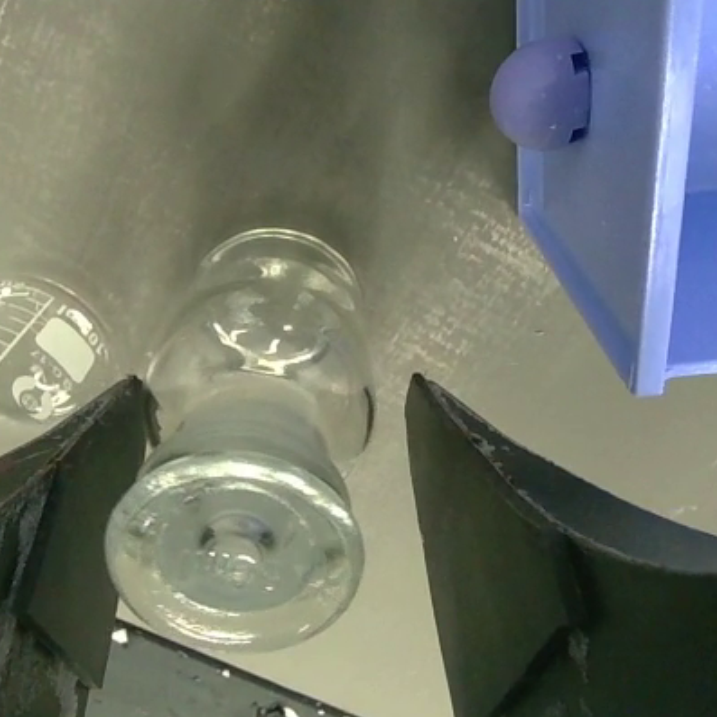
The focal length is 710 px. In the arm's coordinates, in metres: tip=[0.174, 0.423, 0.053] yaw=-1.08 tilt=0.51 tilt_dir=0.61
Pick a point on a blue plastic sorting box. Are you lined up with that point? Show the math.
Blue plastic sorting box: at (701, 223)
Spot straight below the gripper: (276, 396)
Offset right in the image ≈ 0.088 m
Offset up in the image ≈ 0.035 m
Image right, in the arm's axes = (cos(yaw), sin(yaw)) = (cos(-1.08), sin(-1.08)) = (0.471, -0.882)
Image up, in the arm's axes = (-sin(yaw), cos(yaw)) = (0.882, 0.471)
Move = offset right × image right + offset up × image up = 0.088 × (0.471, -0.882) + 0.035 × (0.882, 0.471) = (0.072, -0.061) m
Goal = tip + move = (0.174, 0.423) + (0.072, -0.061) = (0.246, 0.362) m
Length of the move = √(0.072² + (-0.061)²) = 0.094 m
Lined up (within 0.02 m)? 0.094 ≥ 0.02, so no
